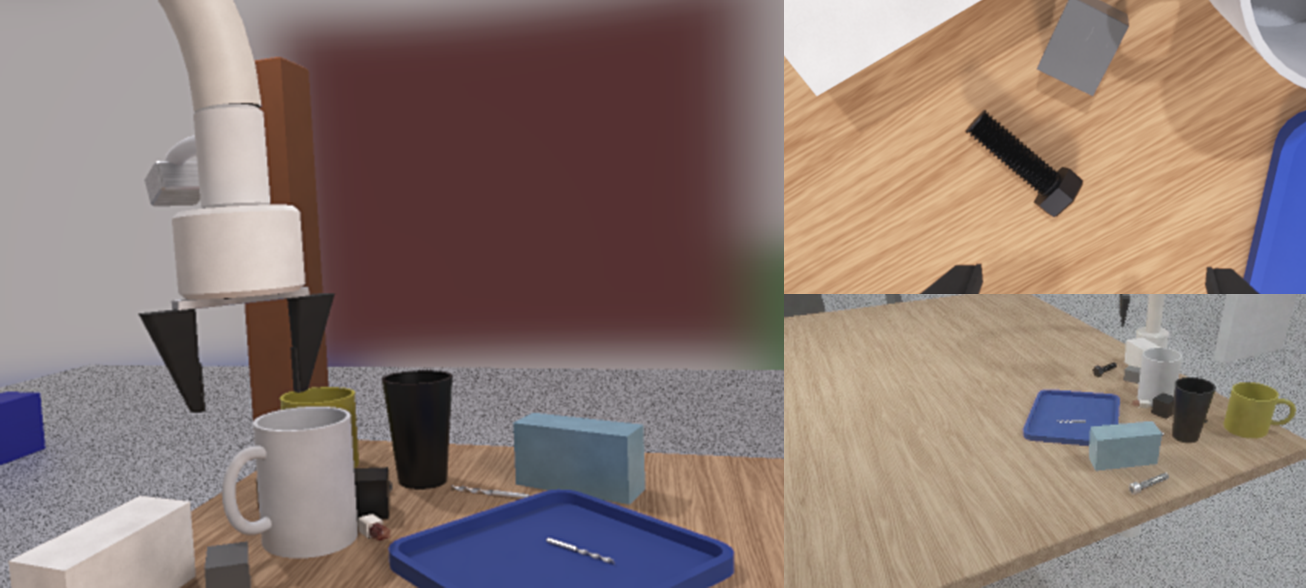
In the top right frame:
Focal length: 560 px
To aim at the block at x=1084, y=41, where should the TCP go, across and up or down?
Left: 0.7 centimeters / up: 4.4 centimeters

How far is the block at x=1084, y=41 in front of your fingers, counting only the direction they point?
11.3 centimeters

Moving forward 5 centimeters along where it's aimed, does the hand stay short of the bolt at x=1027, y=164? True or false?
True

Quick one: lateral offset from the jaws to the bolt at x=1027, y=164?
Left: 3.8 centimeters

